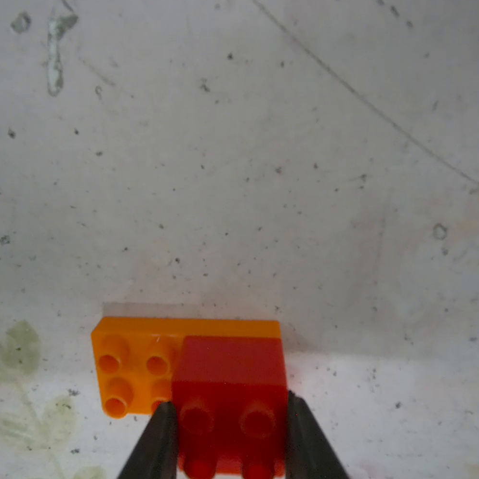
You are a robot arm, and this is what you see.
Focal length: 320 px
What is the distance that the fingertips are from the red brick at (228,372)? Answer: Around 1.5 cm
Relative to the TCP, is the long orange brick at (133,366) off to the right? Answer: No
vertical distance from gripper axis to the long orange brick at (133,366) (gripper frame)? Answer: Up: 0.2 cm
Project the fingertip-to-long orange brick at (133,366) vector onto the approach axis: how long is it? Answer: Around 1.6 cm
